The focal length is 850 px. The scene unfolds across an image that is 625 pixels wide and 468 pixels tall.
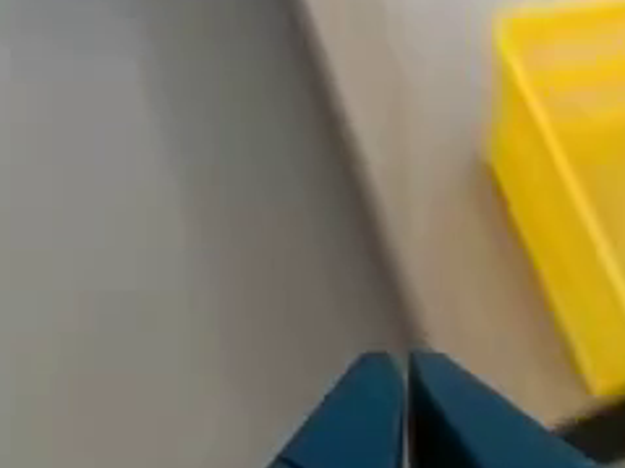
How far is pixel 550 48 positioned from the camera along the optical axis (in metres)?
0.245

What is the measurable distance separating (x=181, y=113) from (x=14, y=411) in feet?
0.401

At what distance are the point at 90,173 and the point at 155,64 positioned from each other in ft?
0.173

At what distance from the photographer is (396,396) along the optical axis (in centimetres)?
8.9

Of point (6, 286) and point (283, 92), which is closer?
point (6, 286)

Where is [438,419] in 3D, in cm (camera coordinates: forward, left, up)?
(8.6, -1.3, -1.9)

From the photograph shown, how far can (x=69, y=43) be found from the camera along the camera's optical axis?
32.8 centimetres

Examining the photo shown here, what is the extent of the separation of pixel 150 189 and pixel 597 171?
0.154 metres

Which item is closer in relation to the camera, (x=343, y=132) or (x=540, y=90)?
(x=540, y=90)

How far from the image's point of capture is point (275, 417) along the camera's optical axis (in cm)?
27.6

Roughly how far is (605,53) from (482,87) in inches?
2.00

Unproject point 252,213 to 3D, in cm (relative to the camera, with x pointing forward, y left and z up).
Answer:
(30.7, 2.1, 0.7)

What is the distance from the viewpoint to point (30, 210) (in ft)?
0.972

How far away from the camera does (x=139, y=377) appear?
0.904 ft

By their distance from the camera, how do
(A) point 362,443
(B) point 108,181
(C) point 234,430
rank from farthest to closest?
1. (B) point 108,181
2. (C) point 234,430
3. (A) point 362,443

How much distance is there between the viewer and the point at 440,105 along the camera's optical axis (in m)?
0.291

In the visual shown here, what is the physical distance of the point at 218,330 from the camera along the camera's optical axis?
0.938 feet

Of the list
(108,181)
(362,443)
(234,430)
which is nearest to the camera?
(362,443)

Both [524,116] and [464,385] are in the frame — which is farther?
[524,116]

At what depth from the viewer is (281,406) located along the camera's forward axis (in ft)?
0.911

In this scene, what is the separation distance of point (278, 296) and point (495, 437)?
21.7 centimetres

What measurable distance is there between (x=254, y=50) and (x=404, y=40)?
65 mm

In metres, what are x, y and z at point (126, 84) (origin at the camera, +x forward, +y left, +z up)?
(0.323, 0.069, 0.056)
